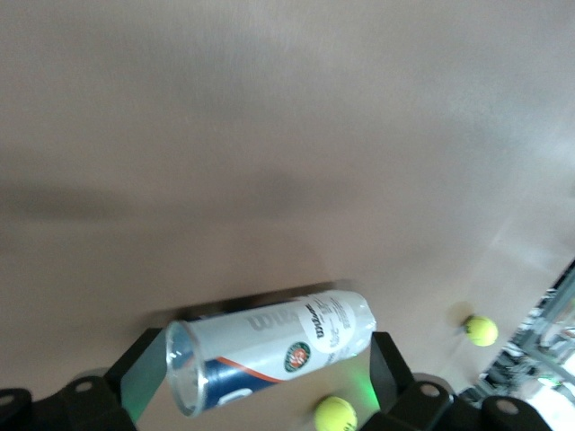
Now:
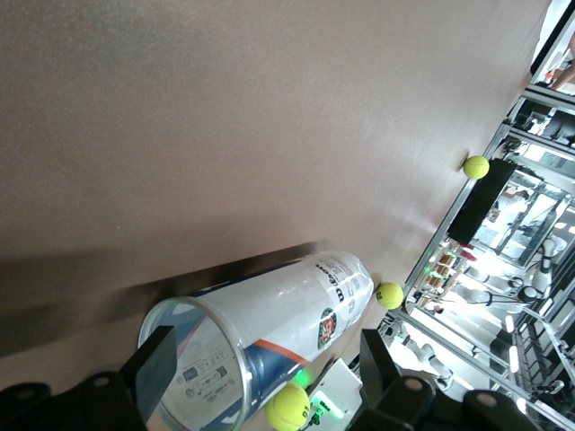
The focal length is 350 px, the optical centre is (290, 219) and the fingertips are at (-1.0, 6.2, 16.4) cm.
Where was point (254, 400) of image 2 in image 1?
[211, 399]
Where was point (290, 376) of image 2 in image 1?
[254, 387]
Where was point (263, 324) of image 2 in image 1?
[228, 347]
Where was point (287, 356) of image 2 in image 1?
[248, 372]
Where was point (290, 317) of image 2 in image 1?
[254, 344]
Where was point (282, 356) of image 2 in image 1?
[242, 371]
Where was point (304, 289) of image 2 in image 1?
[279, 324]
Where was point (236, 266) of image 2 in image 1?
[246, 299]
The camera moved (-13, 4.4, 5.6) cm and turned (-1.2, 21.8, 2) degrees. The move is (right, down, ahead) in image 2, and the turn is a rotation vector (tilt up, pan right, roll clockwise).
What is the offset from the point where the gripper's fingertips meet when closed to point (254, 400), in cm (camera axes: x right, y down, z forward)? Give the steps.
Same point in image 1: (211, 399)
Lens distortion: small
With the camera's turn undone = (211, 399) rotated by (1.2, -21.8, -2) degrees = (59, 426)
Parallax in x = 59 - 254 = -195 px
Pixels from centre = 59 - 290 = -231 px
Depth = (focal length * move right - pixels from centre * move ahead) / parallax = (350 * (-13) - (-231) * 5.6) / (-195) = (-4550 - (-1293.6)) / (-195) = -3256.4 / (-195) = 16.7 cm
Right of the camera: about -1.7 cm
Down from the camera: about 8.8 cm
From the fingertips = (right, down, depth) - fingertips = (-1.7, 8.8, 16.7) - (-1.0, 6.2, 16.4) = (-0.7, 2.6, 0.3) cm
Between the fingers? no
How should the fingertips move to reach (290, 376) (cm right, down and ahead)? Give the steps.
Same point in image 1: (254, 387)
Lens distortion: small
With the camera's turn undone = (254, 387) rotated by (1.2, -21.8, -2) degrees = (115, 401)
Parallax in x = 115 - 290 = -175 px
Pixels from centre = 115 - 290 = -175 px
Depth = (focal length * move right - pixels from centre * move ahead) / parallax = (350 * (-13) - (-175) * 5.6) / (-175) = (-4550 - (-980)) / (-175) = -3570 / (-175) = 20.4 cm
Right of the camera = (x - centre x) * depth / focal length = (290 - 290) * 20.4 / 350 = 0.0 cm
Down from the camera = (y - centre y) * depth / focal length = (376 - 219) * 20.4 / 350 = 9.2 cm
From the fingertips = (right, down, depth) - fingertips = (0.0, 9.2, 20.4) - (-1.0, 6.2, 16.4) = (1.0, 3.0, 4.0) cm
Between the fingers? no
